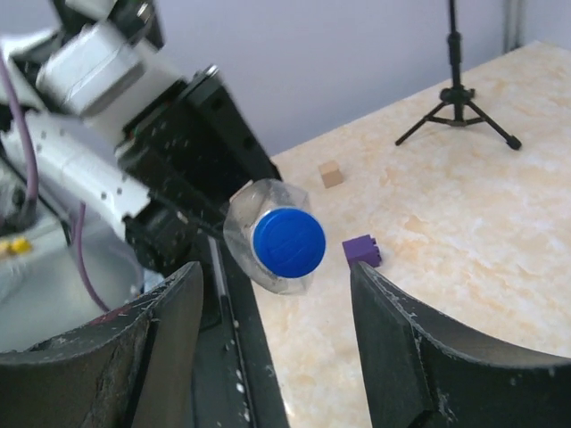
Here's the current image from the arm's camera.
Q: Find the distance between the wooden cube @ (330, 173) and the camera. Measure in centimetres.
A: 64.0
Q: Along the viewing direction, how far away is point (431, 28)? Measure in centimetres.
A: 78.0
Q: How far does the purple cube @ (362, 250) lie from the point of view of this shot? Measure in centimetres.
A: 48.9
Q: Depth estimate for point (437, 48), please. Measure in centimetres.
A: 81.0
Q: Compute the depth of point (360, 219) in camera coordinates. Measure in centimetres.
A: 57.4
